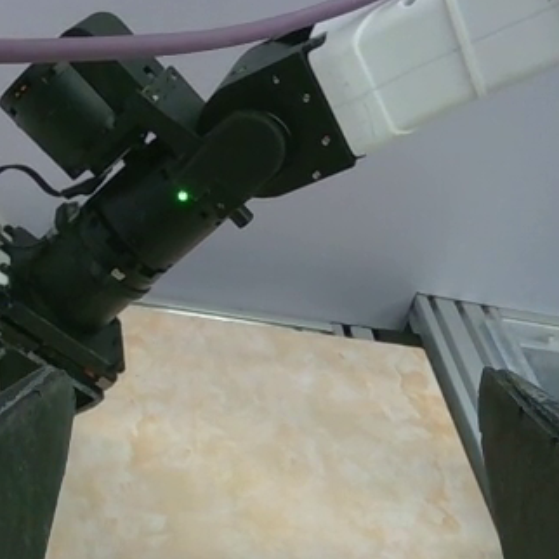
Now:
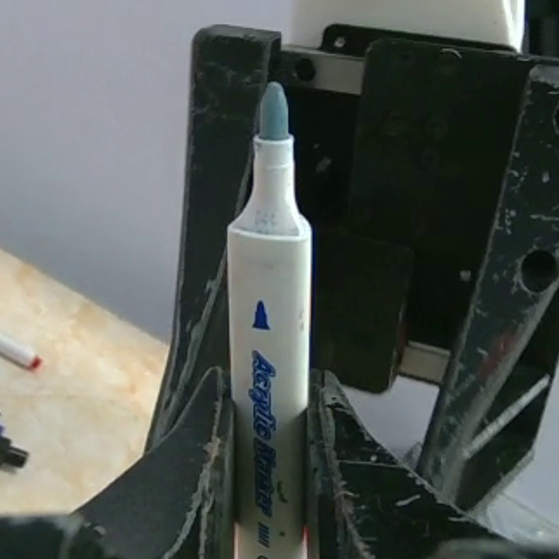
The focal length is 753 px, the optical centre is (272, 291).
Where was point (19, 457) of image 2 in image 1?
hidden
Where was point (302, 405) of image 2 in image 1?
moved
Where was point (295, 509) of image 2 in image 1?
moved
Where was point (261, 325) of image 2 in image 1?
moved
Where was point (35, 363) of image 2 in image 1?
hidden
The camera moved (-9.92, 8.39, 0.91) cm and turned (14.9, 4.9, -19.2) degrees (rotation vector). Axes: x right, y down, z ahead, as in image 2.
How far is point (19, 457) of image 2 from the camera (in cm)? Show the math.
In image 1: hidden, so can't triangulate
Depth by eye: about 37.6 cm
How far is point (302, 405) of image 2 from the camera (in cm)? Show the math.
In image 1: it moved, so can't triangulate
Depth by eye: about 12.2 cm
